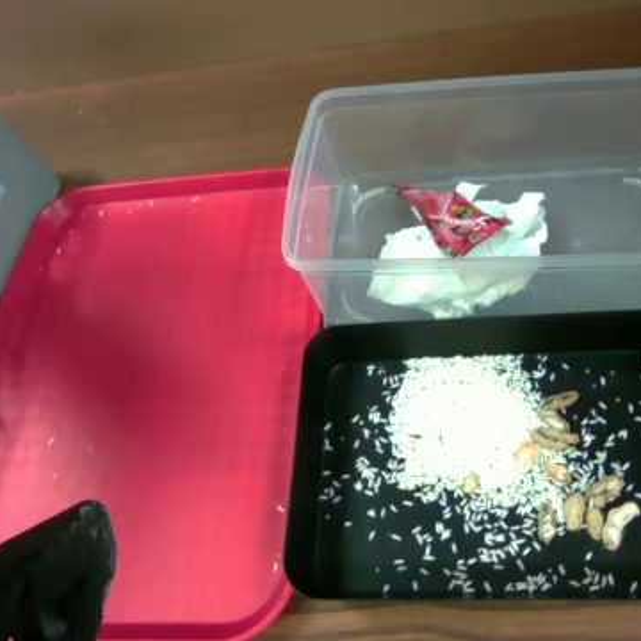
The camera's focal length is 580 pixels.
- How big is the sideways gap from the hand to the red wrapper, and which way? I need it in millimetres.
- Right: 50 mm.
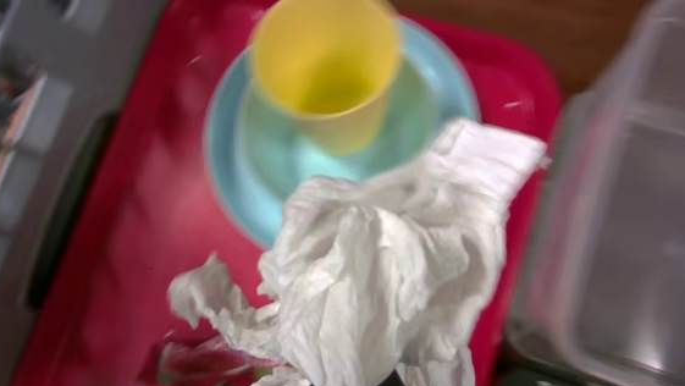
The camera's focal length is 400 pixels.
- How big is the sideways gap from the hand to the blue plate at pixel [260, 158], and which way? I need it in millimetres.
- Left: 69 mm.
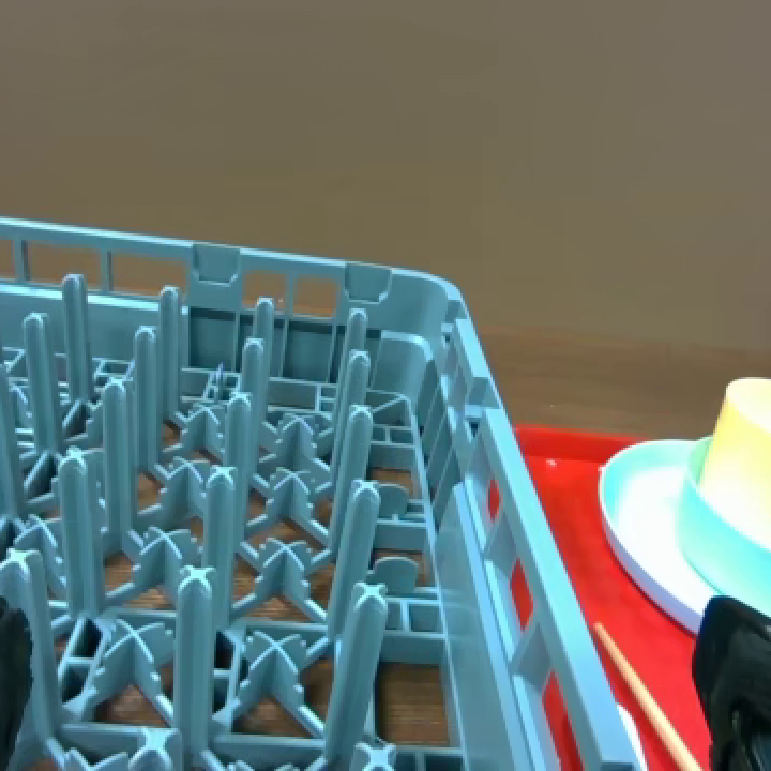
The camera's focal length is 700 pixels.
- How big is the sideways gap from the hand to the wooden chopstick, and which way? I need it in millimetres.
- Right: 126 mm.
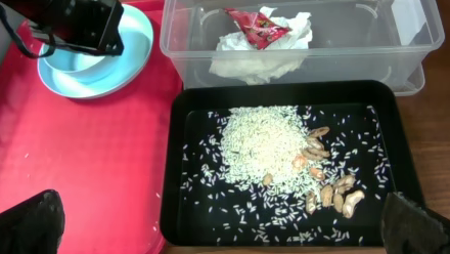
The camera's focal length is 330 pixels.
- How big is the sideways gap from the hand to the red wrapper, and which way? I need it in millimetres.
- Right: 52 mm.
